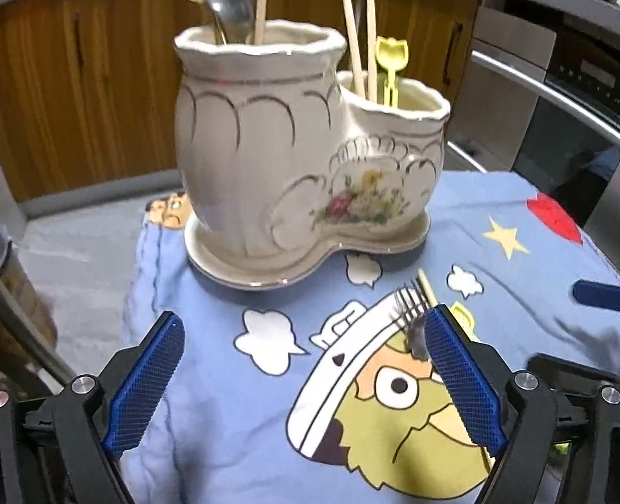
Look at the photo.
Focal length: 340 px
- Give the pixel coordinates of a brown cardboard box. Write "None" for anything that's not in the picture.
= None
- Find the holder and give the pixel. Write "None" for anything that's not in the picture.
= (306, 146)
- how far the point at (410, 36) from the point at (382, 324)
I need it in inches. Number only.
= 31.4
